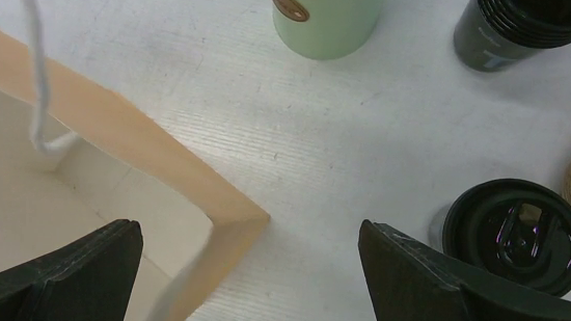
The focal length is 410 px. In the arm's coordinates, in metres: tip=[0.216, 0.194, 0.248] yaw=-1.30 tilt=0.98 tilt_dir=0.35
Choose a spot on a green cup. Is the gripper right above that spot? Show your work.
Green cup: pixel (327, 8)
Going straight down, the gripper lands at: (275, 204)
Gap right in the picture ≈ 0.045 m
Gap up in the picture ≈ 0.150 m
Picture right, in the arm's axes = (cos(yaw), sin(yaw)) = (cos(-1.30), sin(-1.30)) = (0.267, -0.964)
Picture up, in the arm's axes = (-sin(yaw), cos(yaw)) = (0.964, 0.267)
Move = gap right × picture right + gap up × picture up = 0.045 × (0.267, -0.964) + 0.150 × (0.964, 0.267) = (0.157, -0.003) m
Target = tip + move = (0.216, 0.194) + (0.157, -0.003) = (0.373, 0.191) m
Distance to move = √(0.157² + (-0.003)²) = 0.157 m
Lined up (within 0.02 m)? 0.157 ≥ 0.02, so no
